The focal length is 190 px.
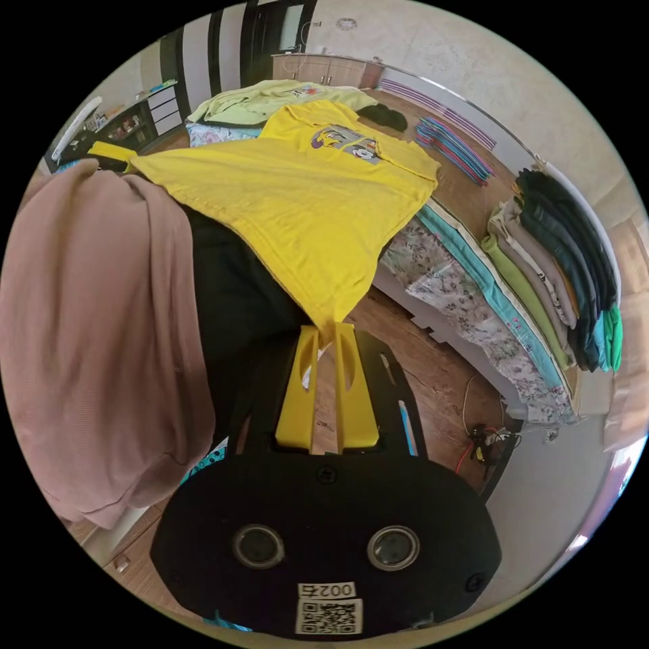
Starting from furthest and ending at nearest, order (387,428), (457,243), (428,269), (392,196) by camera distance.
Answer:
(428,269), (457,243), (392,196), (387,428)

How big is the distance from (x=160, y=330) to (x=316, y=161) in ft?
1.838

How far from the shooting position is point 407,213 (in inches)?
16.59

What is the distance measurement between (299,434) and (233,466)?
0.025 meters

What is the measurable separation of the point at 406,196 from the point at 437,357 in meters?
0.977

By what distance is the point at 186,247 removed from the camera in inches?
5.81

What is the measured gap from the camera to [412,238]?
0.575 metres

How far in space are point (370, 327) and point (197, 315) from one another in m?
0.970

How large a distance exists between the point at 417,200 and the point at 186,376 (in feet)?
2.075

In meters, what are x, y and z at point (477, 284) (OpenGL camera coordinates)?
(0.517, 0.145, -0.517)

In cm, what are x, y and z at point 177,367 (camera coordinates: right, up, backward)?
(-13.2, -3.5, -13.4)

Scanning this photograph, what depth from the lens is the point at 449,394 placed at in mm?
1033

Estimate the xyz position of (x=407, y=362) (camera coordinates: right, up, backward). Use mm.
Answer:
(471, -202, -1035)

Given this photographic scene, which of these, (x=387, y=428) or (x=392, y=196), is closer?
(x=387, y=428)

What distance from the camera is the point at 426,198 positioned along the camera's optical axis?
17.43 inches

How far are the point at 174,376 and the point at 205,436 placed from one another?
0.216 feet

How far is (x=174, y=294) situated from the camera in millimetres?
136

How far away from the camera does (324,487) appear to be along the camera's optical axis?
0.136 feet

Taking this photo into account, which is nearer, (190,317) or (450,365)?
(190,317)

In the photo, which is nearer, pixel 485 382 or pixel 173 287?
pixel 173 287

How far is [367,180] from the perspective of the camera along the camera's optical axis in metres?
0.402

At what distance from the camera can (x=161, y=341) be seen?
123mm

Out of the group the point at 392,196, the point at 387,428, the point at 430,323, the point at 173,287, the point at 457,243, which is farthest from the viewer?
the point at 430,323
